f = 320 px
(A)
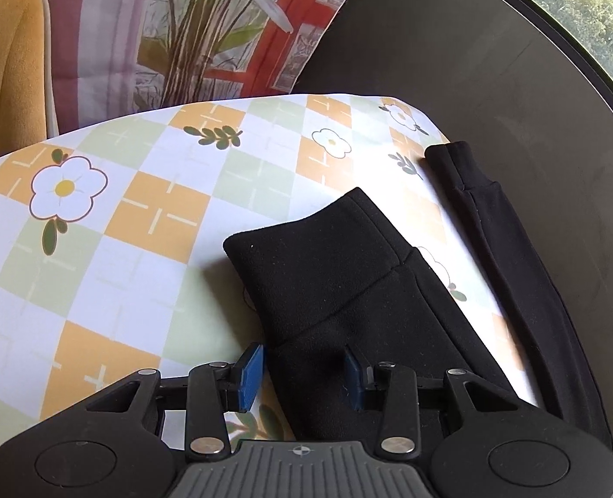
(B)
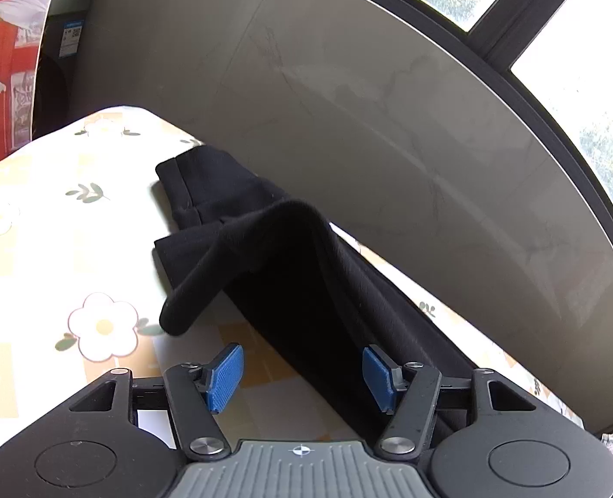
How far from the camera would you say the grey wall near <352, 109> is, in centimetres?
Looks like 56.8 cm.
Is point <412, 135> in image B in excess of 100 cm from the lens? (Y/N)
N.
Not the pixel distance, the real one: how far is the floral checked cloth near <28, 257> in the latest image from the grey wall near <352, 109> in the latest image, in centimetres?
They're about 55.8 cm apart.
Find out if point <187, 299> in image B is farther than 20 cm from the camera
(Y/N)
N.
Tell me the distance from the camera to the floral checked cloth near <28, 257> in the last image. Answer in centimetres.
About 18.5 cm.
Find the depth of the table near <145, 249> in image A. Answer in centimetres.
Roughly 16.3 cm.
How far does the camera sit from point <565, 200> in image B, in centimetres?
It's roughly 50.8 cm from the lens.
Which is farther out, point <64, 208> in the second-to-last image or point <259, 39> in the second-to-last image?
Point <259, 39> in the second-to-last image lies farther out.
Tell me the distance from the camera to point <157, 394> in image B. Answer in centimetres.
Maybe 8.5 cm.
